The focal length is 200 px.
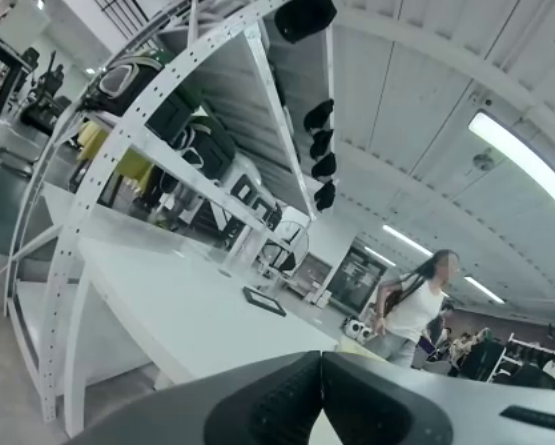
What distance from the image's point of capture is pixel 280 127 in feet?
2.901

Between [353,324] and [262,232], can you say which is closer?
[262,232]

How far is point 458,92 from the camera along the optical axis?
3.931ft

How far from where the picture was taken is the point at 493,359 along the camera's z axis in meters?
2.095

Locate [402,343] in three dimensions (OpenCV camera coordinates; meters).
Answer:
(0.787, 0.771, 0.982)

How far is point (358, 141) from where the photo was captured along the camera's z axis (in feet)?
9.197

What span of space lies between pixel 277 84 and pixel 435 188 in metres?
2.698

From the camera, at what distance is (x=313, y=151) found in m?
1.269

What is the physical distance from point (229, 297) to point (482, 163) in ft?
6.876

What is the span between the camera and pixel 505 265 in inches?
86.49

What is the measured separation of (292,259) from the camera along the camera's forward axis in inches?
83.02

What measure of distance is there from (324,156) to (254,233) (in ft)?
4.080

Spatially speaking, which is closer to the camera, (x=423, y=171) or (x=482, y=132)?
(x=482, y=132)

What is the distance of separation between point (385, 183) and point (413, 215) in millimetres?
947

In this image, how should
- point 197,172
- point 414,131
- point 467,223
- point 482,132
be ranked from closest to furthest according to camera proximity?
point 197,172 → point 482,132 → point 414,131 → point 467,223

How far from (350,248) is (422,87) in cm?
404.1

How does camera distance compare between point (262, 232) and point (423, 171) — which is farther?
point (423, 171)

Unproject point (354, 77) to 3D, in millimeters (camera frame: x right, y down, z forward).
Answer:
(755, -1608, 1894)

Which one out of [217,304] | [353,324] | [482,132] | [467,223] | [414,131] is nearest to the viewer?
[217,304]

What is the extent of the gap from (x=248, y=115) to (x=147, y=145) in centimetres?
67.8

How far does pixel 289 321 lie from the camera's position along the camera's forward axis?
2.094 feet

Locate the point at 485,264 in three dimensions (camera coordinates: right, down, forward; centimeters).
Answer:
(411.6, 70.3, 266.1)

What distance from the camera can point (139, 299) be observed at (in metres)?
0.325
